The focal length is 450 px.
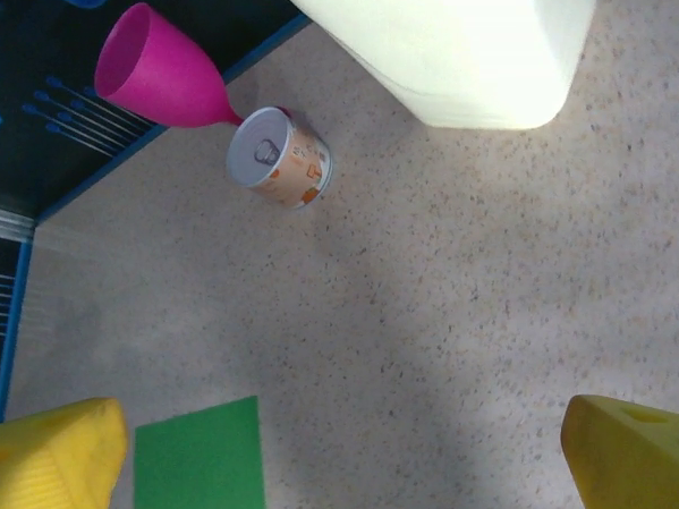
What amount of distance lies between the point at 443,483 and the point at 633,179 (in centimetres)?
22.2

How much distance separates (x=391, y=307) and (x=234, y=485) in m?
0.22

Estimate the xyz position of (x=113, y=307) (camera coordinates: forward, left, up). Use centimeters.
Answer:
(58.5, 30.0, -7.1)

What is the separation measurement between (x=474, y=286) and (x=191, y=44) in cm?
30.0

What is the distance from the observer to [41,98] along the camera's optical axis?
0.60 m

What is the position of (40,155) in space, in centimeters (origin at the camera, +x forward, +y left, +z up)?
(70.7, 48.4, 15.9)

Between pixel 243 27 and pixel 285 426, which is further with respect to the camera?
pixel 243 27

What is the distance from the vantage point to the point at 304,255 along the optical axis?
406mm

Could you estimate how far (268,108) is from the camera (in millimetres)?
388

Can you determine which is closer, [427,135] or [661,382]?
[661,382]

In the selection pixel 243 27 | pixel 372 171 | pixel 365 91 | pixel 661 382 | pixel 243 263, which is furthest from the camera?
pixel 243 27

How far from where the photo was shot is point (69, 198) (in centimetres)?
78.9

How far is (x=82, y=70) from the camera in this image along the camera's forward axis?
560mm

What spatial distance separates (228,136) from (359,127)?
0.640 feet

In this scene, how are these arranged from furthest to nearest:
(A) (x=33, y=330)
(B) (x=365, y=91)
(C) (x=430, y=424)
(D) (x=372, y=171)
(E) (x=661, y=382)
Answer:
(A) (x=33, y=330), (B) (x=365, y=91), (D) (x=372, y=171), (C) (x=430, y=424), (E) (x=661, y=382)

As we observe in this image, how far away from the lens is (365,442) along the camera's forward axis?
1.064 ft

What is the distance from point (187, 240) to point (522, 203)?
1.233 ft

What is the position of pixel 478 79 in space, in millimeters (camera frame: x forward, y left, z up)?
(261, -82, 103)

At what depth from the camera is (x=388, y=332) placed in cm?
33.6

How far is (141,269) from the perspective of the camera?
1.863 feet

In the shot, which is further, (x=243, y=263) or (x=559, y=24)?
(x=243, y=263)

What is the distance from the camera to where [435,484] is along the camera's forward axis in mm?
288
